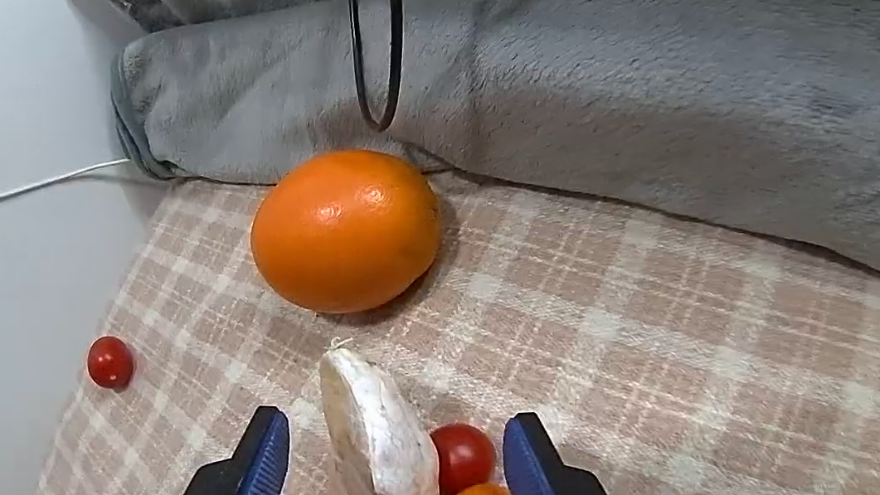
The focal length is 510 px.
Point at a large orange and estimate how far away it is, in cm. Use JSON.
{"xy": [346, 230], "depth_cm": 17.9}
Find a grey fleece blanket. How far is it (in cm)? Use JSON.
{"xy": [645, 77], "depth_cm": 13.1}
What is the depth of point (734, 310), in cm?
14.6
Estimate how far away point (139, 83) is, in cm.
29.5
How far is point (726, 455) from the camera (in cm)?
12.9
